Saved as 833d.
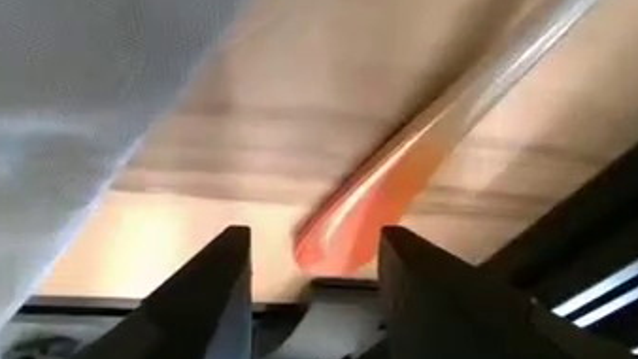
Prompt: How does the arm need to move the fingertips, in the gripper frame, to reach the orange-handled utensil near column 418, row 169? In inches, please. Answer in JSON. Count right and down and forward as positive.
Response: {"right_in": 0.8, "down_in": -0.4, "forward_in": 0.6}

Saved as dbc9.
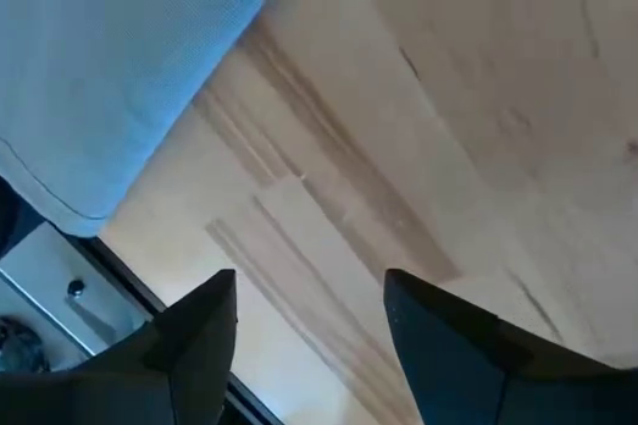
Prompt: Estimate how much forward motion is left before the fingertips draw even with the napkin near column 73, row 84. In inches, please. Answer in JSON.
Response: {"answer_in": 1.5}

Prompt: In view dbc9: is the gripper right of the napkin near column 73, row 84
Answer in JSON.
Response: {"answer": true}

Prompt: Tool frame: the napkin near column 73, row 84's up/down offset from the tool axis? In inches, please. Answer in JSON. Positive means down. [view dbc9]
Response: {"down_in": -2.1}

